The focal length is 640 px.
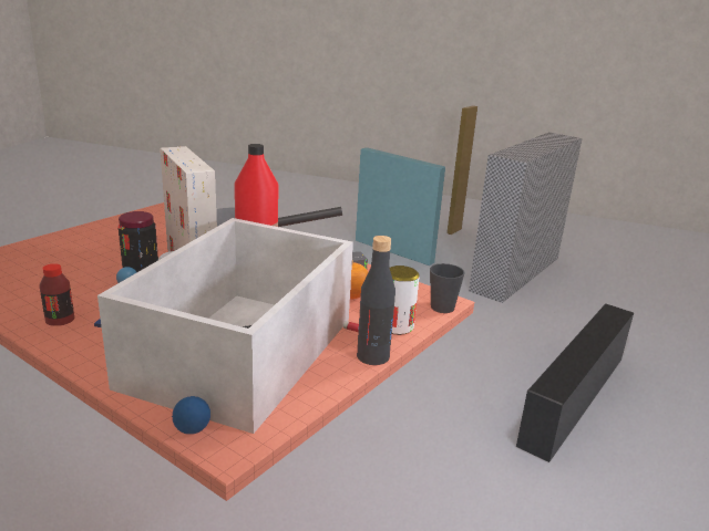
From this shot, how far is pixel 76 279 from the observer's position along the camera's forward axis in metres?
1.375

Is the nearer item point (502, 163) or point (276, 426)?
point (276, 426)

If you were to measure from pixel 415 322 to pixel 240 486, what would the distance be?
52.3cm

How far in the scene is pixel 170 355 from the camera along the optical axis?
950 mm

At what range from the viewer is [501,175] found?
111.39 inches

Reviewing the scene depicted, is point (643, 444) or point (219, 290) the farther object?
point (643, 444)

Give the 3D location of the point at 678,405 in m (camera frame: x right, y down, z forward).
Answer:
(1.211, 0.524, 2.342)

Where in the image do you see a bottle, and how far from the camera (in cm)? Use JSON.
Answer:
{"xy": [55, 297], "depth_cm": 117.4}

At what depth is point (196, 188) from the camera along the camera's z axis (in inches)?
48.98

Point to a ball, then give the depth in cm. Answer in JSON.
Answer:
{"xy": [191, 415], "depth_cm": 91.2}

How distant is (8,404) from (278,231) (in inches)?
57.91

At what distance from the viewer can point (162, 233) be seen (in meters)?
1.628

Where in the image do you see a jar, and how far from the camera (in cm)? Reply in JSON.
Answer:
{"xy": [137, 240], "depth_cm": 135.1}

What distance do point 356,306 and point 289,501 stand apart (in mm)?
797

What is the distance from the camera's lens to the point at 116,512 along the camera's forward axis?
1763mm

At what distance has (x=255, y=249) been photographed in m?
1.275

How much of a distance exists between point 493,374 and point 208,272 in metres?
1.555

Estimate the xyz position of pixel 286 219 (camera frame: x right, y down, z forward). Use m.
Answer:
(-0.160, -0.108, 1.497)

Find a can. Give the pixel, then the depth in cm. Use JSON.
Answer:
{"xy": [404, 298], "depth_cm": 119.3}

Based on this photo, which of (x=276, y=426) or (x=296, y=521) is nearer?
(x=276, y=426)

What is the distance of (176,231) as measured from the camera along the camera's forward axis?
1367 mm
